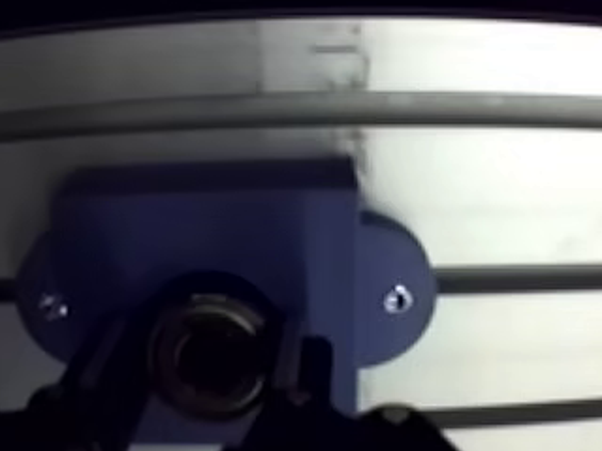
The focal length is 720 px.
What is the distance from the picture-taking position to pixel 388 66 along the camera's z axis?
0.179 meters

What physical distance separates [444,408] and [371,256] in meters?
0.064

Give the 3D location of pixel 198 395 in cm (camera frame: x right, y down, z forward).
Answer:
(-2.6, 4.2, 17.5)

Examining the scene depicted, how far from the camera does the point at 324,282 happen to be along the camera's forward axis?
0.574 feet

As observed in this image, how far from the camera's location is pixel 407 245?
190 mm

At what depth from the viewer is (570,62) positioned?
178 millimetres

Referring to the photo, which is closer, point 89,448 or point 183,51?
point 89,448

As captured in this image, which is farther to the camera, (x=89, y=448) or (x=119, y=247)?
(x=119, y=247)

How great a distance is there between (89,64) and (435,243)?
105 millimetres

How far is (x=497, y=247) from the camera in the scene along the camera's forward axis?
198 mm

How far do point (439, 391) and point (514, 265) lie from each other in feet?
0.151

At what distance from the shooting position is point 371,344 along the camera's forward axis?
197 millimetres

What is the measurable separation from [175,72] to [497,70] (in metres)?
0.082

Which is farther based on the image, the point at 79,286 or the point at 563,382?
the point at 563,382

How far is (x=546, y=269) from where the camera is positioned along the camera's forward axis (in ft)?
0.677

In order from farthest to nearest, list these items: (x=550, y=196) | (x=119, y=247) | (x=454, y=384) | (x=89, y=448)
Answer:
(x=454, y=384) → (x=550, y=196) → (x=119, y=247) → (x=89, y=448)

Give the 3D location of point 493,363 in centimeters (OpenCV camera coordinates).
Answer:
(5.9, 4.2, 21.3)

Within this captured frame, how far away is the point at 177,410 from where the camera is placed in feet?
0.575

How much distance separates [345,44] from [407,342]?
0.083 m

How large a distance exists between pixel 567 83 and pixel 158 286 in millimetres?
118

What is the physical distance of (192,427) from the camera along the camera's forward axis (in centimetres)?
19.1

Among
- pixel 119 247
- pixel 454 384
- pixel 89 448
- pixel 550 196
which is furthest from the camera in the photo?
pixel 454 384

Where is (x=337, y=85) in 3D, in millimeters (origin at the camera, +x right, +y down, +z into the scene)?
(9, -36, 181)
